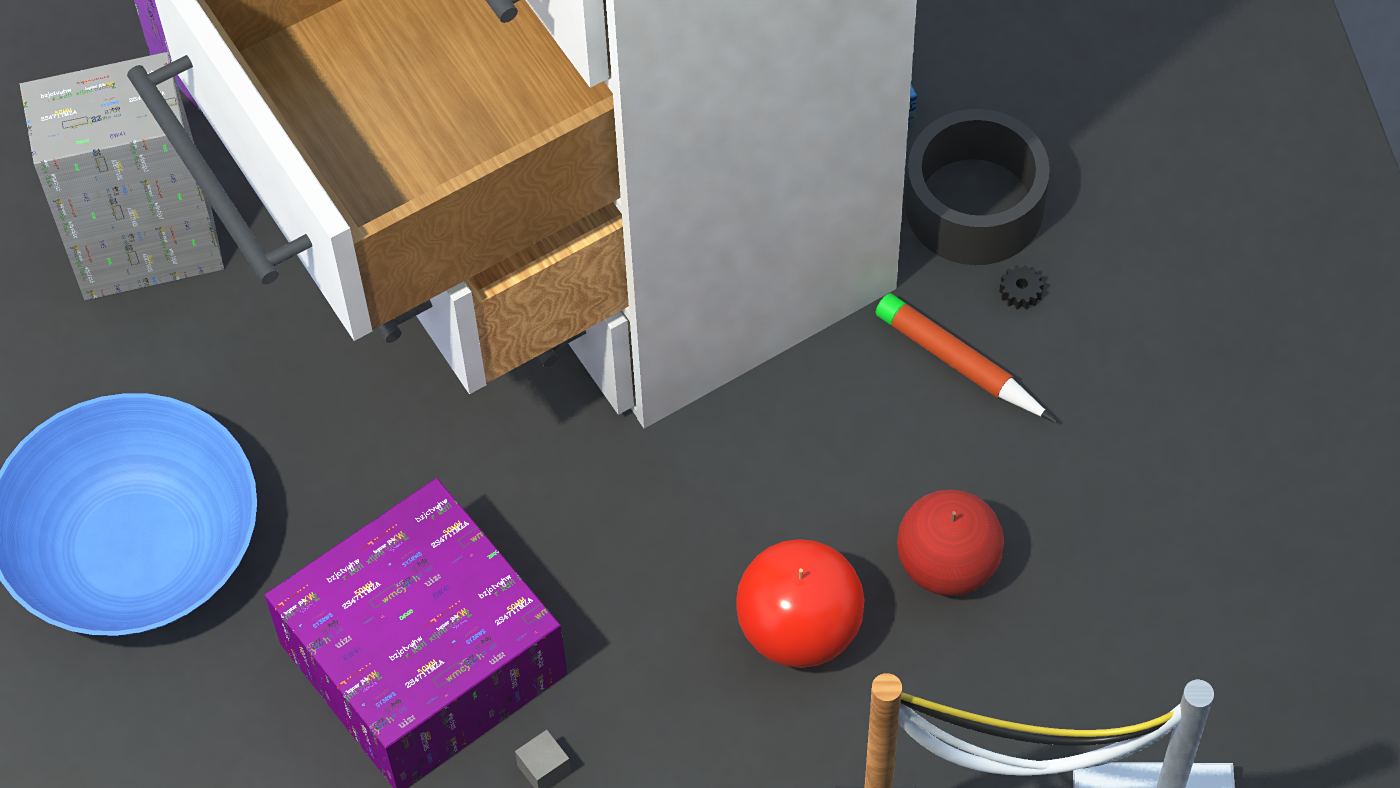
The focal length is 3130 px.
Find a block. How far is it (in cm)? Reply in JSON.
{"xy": [543, 761], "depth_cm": 191.2}
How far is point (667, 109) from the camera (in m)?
1.755
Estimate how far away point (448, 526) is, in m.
1.934
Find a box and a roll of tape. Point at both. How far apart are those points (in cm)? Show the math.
Box: pixel (418, 634), depth ≈ 189.9 cm
Roll of tape: pixel (985, 144), depth ≈ 213.0 cm
Gap across the image ≈ 48.2 cm
Depth gap = 213.0 − 189.9 = 23.1 cm
Straight-line distance = √(gap across the image² + depth gap²) = √(48.2² + 23.1²) = 53.4 cm
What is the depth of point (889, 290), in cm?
209.4
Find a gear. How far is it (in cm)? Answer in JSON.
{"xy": [1025, 281], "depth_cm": 209.0}
